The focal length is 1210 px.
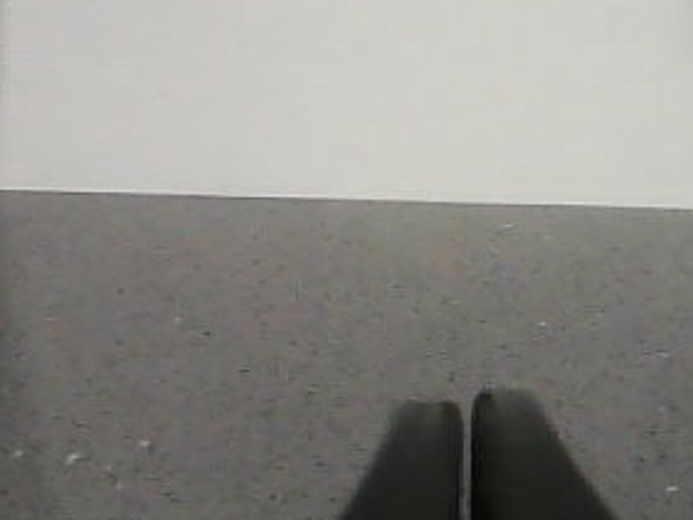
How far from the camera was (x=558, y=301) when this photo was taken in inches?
19.71

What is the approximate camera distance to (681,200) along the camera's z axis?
0.637m

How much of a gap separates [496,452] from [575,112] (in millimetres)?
541

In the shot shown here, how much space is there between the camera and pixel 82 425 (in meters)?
0.407

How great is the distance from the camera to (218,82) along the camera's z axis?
63.1 centimetres

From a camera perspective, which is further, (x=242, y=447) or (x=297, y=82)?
(x=297, y=82)

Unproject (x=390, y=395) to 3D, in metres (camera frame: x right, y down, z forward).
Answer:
(0.016, 0.047, 0.425)

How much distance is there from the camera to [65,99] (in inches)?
25.14

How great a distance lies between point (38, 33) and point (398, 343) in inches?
10.87

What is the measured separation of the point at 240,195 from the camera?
64.8 cm

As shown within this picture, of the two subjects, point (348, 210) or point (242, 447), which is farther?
point (348, 210)

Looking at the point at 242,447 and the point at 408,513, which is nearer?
the point at 408,513

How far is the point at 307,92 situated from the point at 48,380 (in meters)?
0.245

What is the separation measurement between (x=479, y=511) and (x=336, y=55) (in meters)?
0.537

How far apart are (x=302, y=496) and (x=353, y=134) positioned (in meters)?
0.303

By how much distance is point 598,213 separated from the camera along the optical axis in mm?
602

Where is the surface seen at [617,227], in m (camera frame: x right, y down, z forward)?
(0.132, -0.015, 0.583)

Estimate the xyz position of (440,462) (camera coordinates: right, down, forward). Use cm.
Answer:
(0.8, 1.6, 10.1)

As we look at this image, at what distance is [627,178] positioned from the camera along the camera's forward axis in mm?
634

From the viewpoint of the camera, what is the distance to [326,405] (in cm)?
41.9

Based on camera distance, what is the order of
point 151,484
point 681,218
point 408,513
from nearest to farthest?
point 408,513 < point 151,484 < point 681,218

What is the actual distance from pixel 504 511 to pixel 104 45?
0.564m

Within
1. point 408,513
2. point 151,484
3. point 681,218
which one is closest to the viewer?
point 408,513
